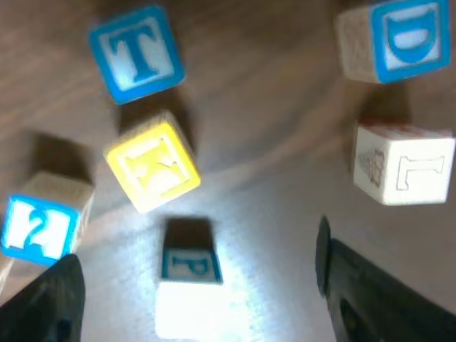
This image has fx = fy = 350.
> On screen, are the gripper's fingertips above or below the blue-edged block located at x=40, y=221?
below
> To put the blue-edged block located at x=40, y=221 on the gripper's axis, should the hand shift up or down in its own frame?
down
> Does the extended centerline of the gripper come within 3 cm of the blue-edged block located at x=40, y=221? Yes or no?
no
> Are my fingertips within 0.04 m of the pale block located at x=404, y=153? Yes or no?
no
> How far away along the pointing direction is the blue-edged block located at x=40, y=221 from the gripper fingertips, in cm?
5.0
